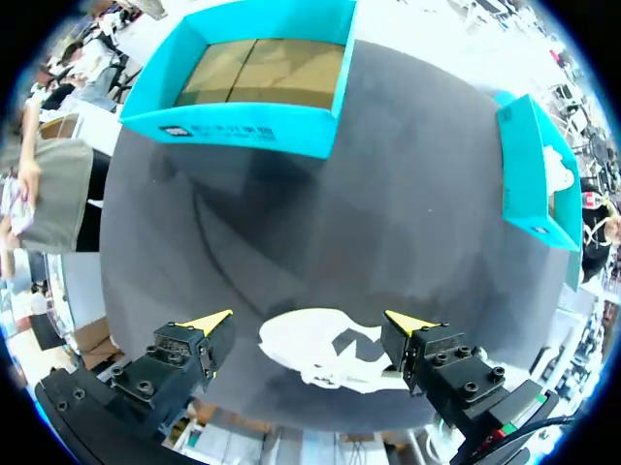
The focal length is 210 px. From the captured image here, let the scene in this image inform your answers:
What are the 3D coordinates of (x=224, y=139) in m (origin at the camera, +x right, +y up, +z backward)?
(-0.138, 0.161, -0.289)

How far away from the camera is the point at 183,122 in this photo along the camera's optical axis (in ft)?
0.730

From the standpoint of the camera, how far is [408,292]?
331mm

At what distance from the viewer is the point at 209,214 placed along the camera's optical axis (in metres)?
0.336

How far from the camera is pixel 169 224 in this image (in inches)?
13.46

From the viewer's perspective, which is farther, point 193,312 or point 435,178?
point 193,312

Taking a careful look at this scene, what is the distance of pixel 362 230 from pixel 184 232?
324 millimetres

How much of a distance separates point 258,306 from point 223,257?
0.353 ft

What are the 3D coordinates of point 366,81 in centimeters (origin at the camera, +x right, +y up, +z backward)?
(11.1, 30.1, -30.2)

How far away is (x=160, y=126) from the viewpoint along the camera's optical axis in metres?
0.230

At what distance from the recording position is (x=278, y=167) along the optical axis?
0.324 metres

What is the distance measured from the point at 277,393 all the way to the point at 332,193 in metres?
0.438

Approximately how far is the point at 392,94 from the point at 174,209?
0.482 metres

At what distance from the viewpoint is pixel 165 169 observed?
1.094 feet

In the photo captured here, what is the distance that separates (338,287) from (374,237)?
0.102 meters

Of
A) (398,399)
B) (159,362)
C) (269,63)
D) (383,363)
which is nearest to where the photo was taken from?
(159,362)

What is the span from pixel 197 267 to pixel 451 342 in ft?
1.286

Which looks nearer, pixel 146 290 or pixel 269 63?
pixel 269 63

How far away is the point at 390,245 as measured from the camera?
1.072ft

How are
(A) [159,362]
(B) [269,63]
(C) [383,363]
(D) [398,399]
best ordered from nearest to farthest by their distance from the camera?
(A) [159,362] → (C) [383,363] → (B) [269,63] → (D) [398,399]

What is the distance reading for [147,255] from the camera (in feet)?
1.149

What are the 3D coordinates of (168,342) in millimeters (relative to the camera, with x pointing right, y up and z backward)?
(-58, -43, -62)
